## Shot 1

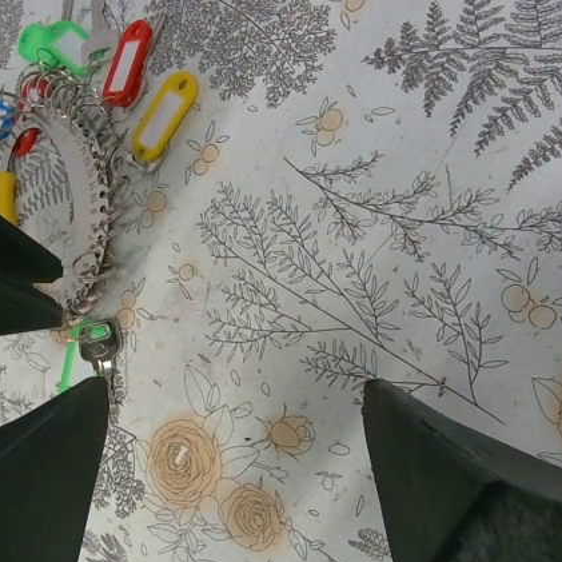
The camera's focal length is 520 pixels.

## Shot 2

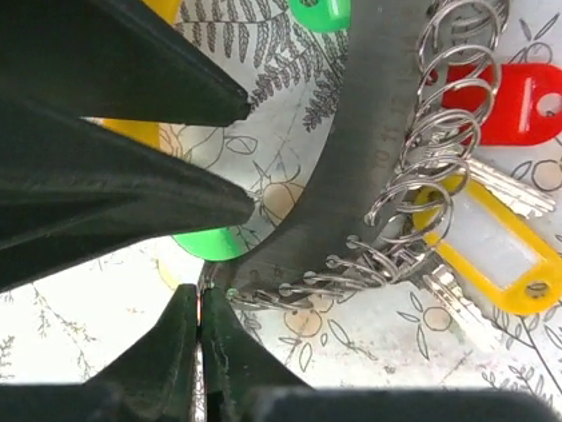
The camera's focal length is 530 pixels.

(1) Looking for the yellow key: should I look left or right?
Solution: Right.
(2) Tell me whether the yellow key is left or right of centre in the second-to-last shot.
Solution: Left.
